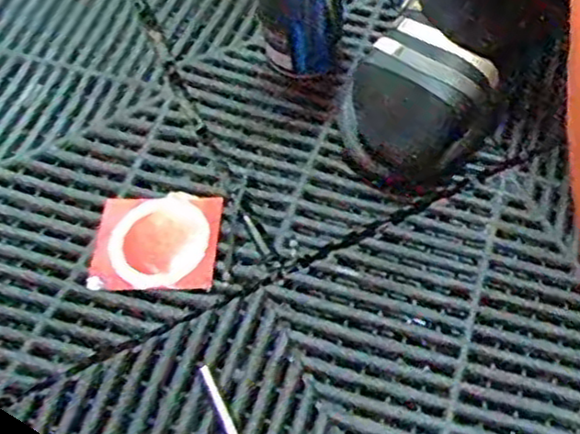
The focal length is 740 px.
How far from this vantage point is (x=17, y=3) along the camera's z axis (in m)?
0.672

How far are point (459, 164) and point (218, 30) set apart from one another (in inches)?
9.54

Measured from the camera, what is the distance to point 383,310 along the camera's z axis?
0.507m

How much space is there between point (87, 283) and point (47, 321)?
3.5 cm

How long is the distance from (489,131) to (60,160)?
1.079ft

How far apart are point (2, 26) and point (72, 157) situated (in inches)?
6.24

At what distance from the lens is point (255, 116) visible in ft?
1.963

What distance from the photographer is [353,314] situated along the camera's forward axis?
1.665 ft

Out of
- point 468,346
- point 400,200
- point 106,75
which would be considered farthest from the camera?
point 106,75

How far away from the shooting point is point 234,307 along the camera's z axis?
0.512m

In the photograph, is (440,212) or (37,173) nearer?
(440,212)

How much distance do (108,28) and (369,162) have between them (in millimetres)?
257

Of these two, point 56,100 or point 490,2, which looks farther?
point 56,100

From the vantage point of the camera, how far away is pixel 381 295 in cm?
51.3

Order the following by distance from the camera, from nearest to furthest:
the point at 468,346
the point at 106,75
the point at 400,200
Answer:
1. the point at 468,346
2. the point at 400,200
3. the point at 106,75

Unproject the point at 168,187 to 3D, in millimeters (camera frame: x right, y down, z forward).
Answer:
(-88, -22, 565)

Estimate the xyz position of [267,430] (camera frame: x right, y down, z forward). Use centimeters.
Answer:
(-1.2, 13.4, 47.8)

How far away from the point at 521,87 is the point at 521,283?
148 millimetres

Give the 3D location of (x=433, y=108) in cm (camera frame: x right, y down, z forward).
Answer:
(10.7, -8.1, 53.9)

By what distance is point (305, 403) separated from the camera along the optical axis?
19.00 inches

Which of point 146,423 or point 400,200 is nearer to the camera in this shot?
point 146,423

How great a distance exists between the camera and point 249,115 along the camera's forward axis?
1.966 ft

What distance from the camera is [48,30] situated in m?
0.653
